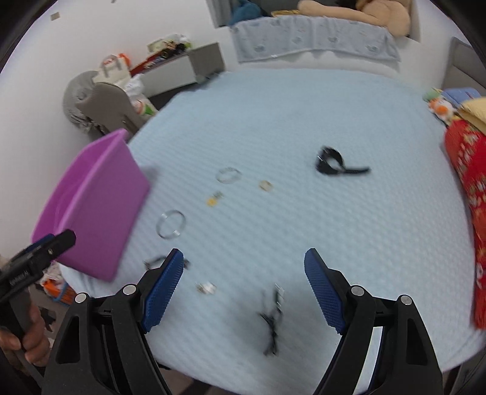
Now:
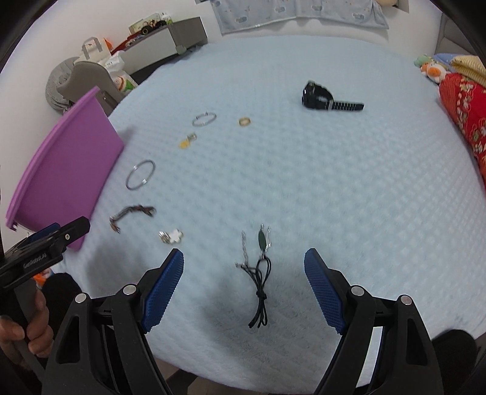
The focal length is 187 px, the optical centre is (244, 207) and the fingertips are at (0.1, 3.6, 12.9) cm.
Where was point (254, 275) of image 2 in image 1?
[269, 321]
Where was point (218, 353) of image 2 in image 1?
[240, 372]
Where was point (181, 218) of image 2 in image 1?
[213, 273]
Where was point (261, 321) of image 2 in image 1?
[272, 351]
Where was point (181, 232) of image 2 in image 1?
[214, 285]
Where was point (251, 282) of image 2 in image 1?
[266, 325]
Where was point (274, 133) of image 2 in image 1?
[290, 201]
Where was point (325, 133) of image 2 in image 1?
[333, 202]
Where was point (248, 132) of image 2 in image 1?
[268, 198]
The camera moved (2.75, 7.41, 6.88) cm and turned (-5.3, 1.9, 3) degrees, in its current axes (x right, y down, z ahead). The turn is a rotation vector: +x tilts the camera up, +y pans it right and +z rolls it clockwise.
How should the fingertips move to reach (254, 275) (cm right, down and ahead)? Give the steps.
In image 1: (269, 321)
Lens distortion: too large to triangulate
Depth by eye ~ 19.1 cm
Right of the camera ~ 1.1 cm
Down from the camera ~ 7.4 cm
From the fingertips = (right, down, depth) - fingertips = (1.1, 7.4, 19.1) - (0.1, 3.6, 12.9) = (1.0, 3.8, 6.2) cm
Between the fingers? no
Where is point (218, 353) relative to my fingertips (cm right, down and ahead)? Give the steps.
In image 1: (240, 372)
Lens distortion: too large to triangulate
Depth by eye ~ 15.5 cm
Right of the camera ~ -2.8 cm
Down from the camera ~ 15.9 cm
From the fingertips = (right, down, depth) - fingertips = (-2.8, 15.9, 15.5) - (0.1, 3.6, 12.9) = (-2.9, 12.3, 2.6) cm
Between the fingers? no
